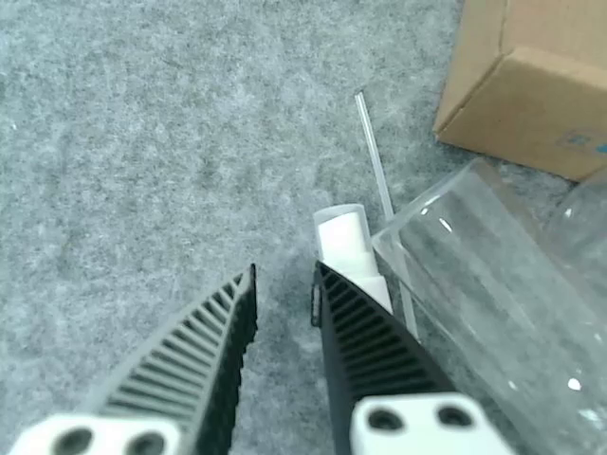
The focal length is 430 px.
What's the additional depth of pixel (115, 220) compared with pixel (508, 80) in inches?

1.4

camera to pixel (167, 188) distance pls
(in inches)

5.9

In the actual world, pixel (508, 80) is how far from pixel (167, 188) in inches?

4.3

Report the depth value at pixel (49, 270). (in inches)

5.6

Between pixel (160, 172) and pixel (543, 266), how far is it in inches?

5.3

